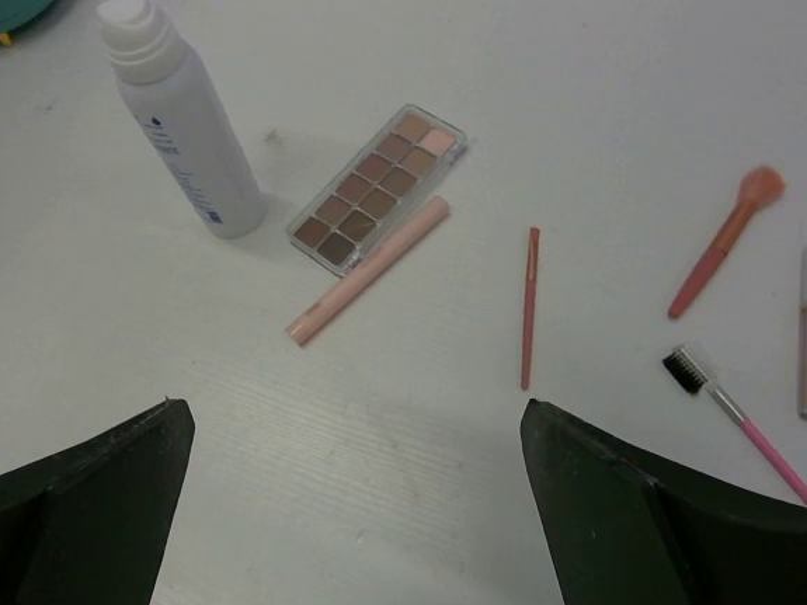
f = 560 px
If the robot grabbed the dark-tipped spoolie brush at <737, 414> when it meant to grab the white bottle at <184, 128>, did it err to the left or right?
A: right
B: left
A: right
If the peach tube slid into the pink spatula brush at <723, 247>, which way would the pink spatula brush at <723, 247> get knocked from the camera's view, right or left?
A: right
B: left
A: right
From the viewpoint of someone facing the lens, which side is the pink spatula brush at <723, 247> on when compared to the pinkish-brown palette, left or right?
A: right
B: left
B: left
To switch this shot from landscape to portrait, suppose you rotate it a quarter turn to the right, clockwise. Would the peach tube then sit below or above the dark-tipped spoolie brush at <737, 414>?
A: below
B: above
B: above
